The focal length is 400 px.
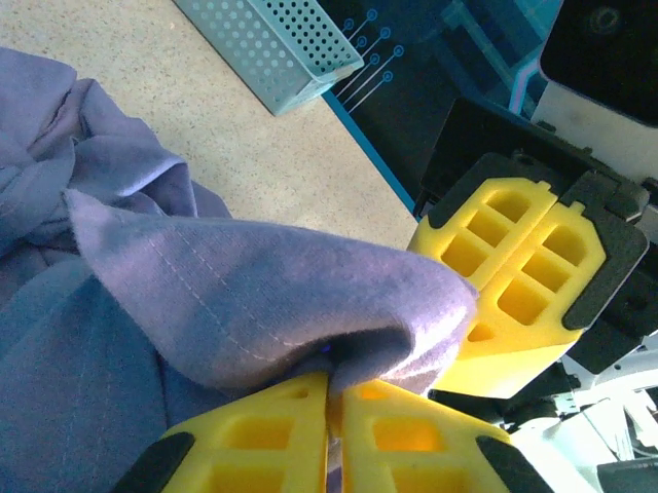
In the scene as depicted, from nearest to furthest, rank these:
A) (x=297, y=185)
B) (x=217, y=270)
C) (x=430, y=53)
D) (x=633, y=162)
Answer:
(x=217, y=270)
(x=633, y=162)
(x=297, y=185)
(x=430, y=53)

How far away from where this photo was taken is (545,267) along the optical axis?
0.108 meters

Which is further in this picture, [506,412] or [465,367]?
[506,412]

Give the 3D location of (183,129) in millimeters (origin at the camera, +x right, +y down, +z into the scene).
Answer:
(-150, -119, 410)

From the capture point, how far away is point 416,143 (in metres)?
0.702

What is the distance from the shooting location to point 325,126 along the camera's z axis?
630 millimetres

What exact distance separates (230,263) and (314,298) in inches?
0.81

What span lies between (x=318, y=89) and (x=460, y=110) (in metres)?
0.475

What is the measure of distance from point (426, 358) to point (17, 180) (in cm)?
25.6

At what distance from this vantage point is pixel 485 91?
24.56 inches

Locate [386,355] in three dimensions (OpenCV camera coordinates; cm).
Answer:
(1.2, 2.2, 8.1)

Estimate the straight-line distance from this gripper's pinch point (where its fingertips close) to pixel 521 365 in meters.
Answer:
0.049

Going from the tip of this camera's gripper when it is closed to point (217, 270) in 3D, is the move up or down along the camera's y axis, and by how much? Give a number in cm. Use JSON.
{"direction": "up", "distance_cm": 2.9}

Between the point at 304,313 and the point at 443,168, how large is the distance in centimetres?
10.5

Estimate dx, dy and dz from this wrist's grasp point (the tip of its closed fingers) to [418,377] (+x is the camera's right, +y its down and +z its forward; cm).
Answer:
(2.0, -0.3, 0.1)

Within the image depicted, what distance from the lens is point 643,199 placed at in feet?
0.381

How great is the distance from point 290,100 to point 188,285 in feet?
1.549

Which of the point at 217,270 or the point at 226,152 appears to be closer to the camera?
the point at 217,270

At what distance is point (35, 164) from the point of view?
0.256m

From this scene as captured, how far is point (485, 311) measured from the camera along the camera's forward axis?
0.102 meters

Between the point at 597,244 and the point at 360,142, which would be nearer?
the point at 597,244

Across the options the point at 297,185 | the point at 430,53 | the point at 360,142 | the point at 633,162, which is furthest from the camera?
the point at 360,142

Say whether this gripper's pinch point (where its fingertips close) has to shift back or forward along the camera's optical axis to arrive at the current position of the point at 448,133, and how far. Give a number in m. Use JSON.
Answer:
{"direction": "forward", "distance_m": 0.059}

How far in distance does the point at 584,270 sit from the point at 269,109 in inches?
19.32

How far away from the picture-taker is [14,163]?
252 millimetres

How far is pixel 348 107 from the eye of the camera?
2.395 ft

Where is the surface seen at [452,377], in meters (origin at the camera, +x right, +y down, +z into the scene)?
(0.032, 0.034, 0.104)
